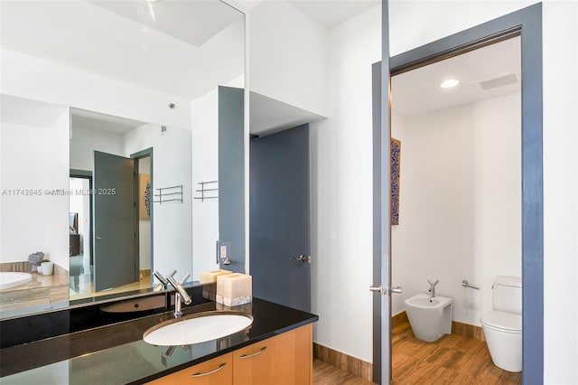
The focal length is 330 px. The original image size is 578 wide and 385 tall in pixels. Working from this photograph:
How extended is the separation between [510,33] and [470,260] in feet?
7.47

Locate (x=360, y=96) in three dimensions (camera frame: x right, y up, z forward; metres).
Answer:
(0.53, 0.70, 2.41)

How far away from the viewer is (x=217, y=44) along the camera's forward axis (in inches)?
70.2

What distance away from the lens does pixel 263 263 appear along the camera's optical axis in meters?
3.01

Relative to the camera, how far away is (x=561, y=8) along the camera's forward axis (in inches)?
62.0

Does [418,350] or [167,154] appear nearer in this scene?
[167,154]

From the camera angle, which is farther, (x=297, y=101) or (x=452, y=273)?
(x=452, y=273)

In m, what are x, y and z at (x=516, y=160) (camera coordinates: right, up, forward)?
(2.11, 0.30, 3.05)

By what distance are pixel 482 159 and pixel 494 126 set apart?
323 mm

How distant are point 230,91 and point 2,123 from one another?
104cm

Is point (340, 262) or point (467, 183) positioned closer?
point (340, 262)

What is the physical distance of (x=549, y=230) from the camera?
5.21 ft

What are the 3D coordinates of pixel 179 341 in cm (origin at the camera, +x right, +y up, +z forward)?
(-43, -58, 129)

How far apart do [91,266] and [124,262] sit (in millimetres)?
129

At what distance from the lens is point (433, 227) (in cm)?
359

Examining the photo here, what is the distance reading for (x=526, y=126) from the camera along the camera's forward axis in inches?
64.8

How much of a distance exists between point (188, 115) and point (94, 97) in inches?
17.4

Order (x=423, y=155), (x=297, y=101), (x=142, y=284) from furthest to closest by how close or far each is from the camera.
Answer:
(x=423, y=155) → (x=297, y=101) → (x=142, y=284)

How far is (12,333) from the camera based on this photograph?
43.5 inches

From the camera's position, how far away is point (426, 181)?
3.66 meters

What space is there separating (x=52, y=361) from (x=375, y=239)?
184 centimetres

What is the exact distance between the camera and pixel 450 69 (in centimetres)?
265

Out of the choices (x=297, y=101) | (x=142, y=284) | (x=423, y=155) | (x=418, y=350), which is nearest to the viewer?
(x=142, y=284)
